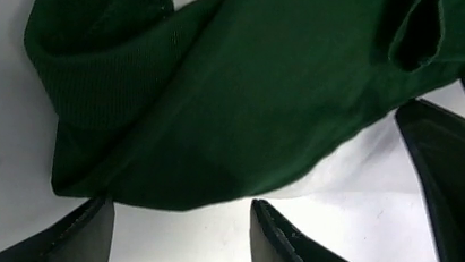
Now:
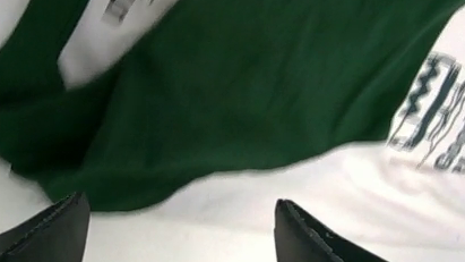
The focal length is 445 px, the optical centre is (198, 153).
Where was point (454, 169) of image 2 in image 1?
hidden
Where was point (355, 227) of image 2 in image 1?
out of view
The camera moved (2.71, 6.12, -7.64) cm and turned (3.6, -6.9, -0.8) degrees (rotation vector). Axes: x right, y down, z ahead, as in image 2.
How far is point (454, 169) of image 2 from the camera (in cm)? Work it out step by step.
In image 1: hidden, so can't triangulate
Depth ≈ 45.0 cm
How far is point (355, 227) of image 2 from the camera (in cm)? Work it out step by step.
In image 1: out of view, so can't triangulate
Depth ≈ 42.1 cm
